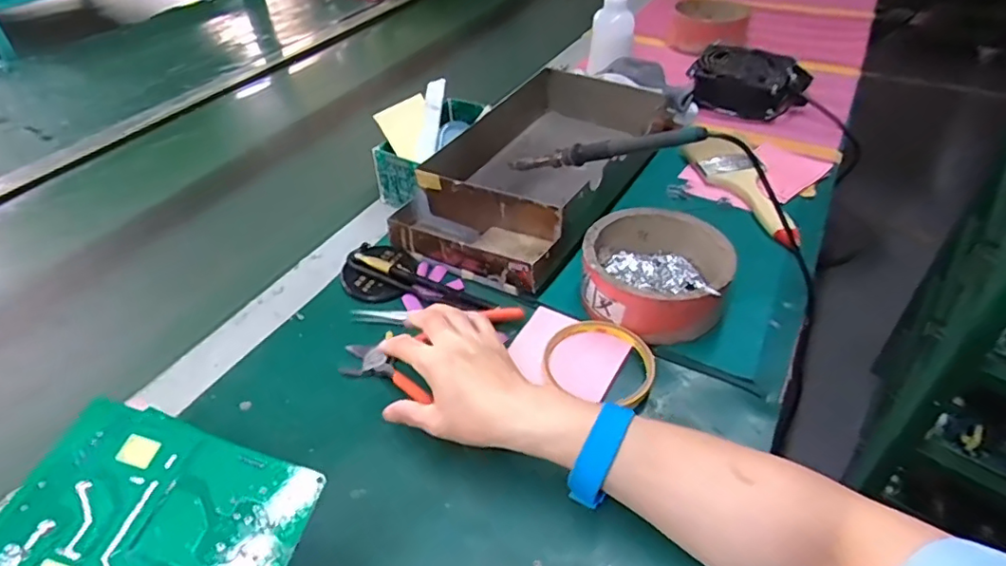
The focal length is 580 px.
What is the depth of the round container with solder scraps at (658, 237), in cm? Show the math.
Opposite edges: (582, 271), (736, 271)
Physical size across the line of sight ≈ 13.3 cm
Apparent size = 736 − 582 = 154 px
Distance = focal length × physical size / apparent size = 580 × 13.3 / 154 = 50.1 cm
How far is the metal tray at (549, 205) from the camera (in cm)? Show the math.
Opposite edges: (613, 82), (456, 271)
Physical size across the line of sight ≈ 26.6 cm
Apparent size = √((613 − 456)² + (271 − 82)²) = 246 px
Distance = focal length × physical size / apparent size = 580 × 26.6 / 246 = 62.7 cm
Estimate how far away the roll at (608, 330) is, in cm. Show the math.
Opposite edges: (546, 345), (655, 377)
Physical size across the line of sight ≈ 9.0 cm
Apparent size = √((655 − 546)² + (377 − 345)²) = 114 px
Distance = focal length × physical size / apparent size = 580 × 9.0 / 114 = 45.8 cm
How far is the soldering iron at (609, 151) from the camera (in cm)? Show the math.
Opposite edges: (509, 165), (708, 134)
Physical size across the line of sight ≈ 19.6 cm
Apparent size = √((708 − 509)² + (165 − 134)²) = 201 px
Distance = focal length × physical size / apparent size = 580 × 19.6 / 201 = 56.6 cm
